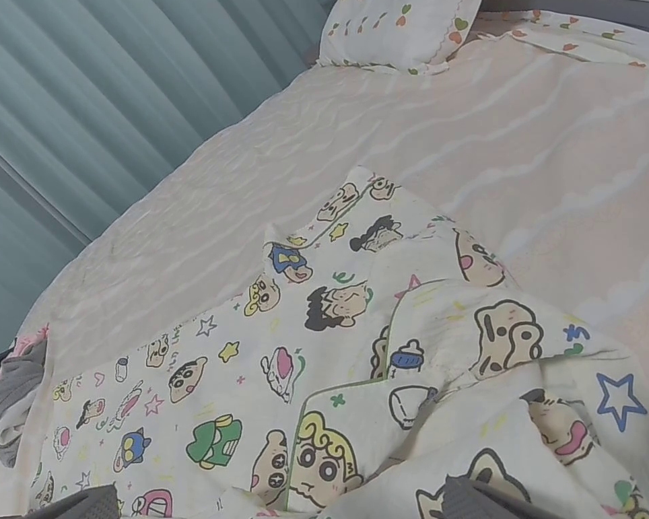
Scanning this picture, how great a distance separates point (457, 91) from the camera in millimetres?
453

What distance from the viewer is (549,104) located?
330mm

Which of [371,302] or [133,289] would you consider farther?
[133,289]

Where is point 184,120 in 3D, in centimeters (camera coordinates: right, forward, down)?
(-58.0, 139.5, -61.3)

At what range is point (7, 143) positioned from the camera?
1.163 meters

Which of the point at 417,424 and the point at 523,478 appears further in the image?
the point at 417,424

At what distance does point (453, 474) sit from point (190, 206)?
2.390 feet

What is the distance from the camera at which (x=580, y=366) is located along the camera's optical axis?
0.483 feet

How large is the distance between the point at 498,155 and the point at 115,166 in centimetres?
156.5

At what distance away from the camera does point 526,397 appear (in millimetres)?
119

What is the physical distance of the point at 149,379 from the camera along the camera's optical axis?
336 millimetres

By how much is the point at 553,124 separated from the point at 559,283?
7.82 inches

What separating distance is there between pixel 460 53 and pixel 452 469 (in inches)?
24.82

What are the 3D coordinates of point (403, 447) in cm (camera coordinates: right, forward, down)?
(4.4, 16.3, 9.5)

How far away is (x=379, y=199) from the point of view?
0.334m

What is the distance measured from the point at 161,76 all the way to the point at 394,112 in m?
1.231

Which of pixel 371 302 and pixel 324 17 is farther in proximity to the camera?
pixel 324 17

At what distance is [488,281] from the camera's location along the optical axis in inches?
7.82

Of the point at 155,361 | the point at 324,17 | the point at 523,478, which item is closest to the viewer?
the point at 523,478

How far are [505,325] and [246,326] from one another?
216 millimetres

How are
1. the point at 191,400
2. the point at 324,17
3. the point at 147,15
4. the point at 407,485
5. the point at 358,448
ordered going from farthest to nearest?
the point at 324,17 > the point at 147,15 > the point at 191,400 > the point at 358,448 > the point at 407,485

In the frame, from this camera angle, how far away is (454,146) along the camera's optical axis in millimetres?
353

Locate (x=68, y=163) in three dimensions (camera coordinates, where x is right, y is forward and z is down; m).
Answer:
(-1.128, 1.308, -0.478)
